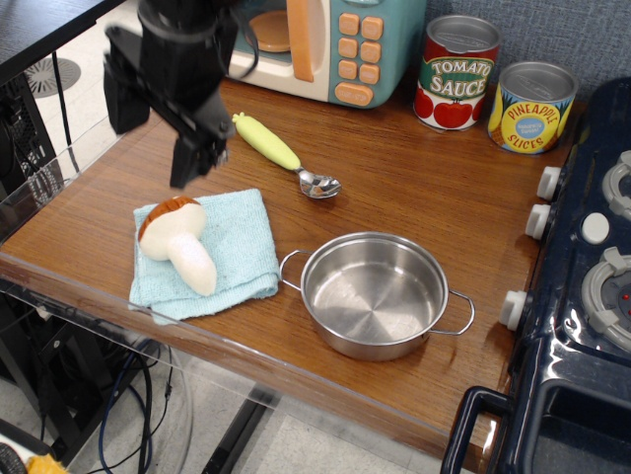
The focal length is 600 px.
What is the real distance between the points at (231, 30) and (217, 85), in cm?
3.5
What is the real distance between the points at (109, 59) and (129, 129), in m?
0.049
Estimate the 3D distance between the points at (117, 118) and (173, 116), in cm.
4.9
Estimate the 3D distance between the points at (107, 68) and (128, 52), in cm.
1.9
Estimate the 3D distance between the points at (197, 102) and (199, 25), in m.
0.047
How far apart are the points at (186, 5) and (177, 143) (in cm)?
8.5
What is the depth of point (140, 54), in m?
0.350
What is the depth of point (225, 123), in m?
0.339
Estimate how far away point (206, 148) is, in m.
0.350
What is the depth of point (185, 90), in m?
0.341
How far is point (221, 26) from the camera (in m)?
0.323
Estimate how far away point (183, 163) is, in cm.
35.6
